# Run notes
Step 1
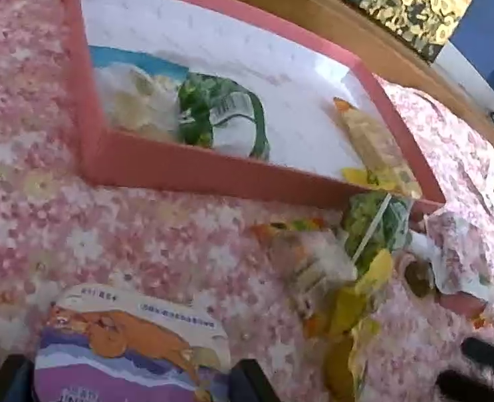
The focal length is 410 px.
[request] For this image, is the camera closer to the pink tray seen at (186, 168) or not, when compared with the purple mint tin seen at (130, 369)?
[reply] No
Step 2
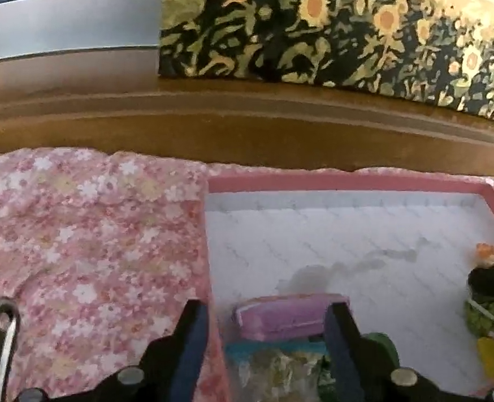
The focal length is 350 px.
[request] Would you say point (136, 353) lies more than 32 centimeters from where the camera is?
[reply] No
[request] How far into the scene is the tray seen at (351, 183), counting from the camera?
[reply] 25.7 centimeters
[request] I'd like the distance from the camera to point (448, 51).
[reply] 25.3 centimeters
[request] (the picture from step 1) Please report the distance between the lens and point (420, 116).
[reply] 47.0 centimeters
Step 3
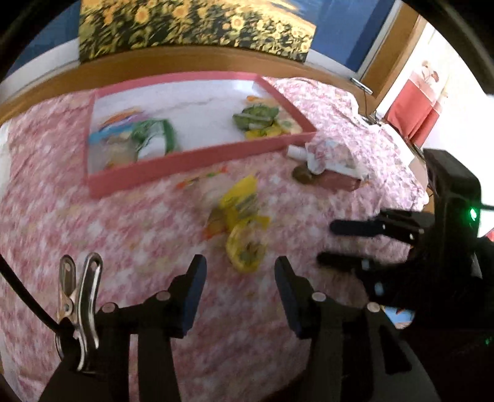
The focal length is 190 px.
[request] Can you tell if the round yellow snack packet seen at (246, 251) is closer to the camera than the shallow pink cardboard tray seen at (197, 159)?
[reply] Yes
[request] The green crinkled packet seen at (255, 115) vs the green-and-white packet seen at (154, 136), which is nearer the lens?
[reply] The green-and-white packet
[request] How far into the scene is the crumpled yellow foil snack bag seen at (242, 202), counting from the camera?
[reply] 13.5 centimeters
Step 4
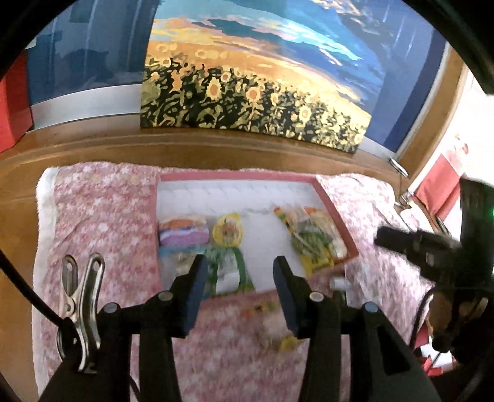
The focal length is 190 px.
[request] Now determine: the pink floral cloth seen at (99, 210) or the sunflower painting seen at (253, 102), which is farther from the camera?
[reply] The sunflower painting
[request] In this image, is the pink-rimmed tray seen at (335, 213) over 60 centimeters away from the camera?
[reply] No
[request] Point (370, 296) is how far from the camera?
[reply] 20.6 centimeters
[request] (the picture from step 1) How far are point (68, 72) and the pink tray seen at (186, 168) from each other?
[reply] 8.8 centimeters
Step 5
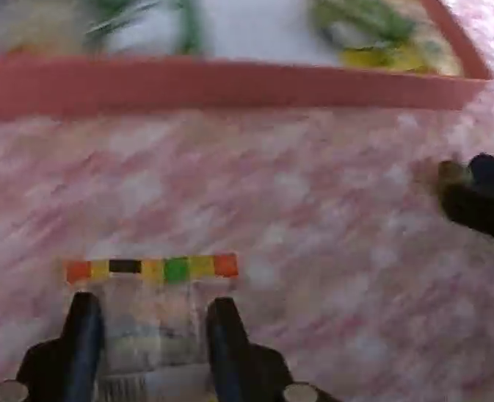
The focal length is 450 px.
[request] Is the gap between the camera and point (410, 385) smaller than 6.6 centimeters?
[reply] No
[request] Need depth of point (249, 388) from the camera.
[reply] 8.5 centimeters
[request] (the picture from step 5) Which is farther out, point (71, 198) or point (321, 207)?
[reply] Point (321, 207)
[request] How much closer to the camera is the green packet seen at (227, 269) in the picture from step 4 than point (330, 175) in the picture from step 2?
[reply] 6.2 centimeters
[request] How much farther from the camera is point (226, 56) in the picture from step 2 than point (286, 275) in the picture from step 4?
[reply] 13.4 centimeters
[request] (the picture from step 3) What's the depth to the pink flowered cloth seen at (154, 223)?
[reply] 14.2 centimeters
